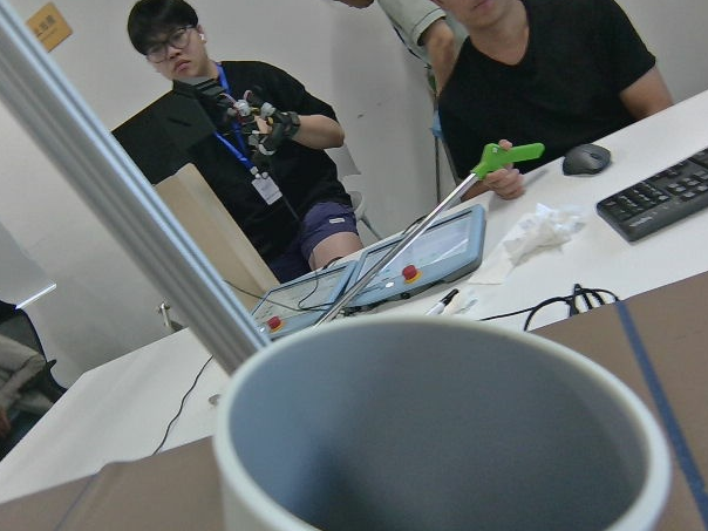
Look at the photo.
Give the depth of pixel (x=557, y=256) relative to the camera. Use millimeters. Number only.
856
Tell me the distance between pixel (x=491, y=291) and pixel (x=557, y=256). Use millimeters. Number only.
115
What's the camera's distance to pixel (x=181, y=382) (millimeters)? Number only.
1265
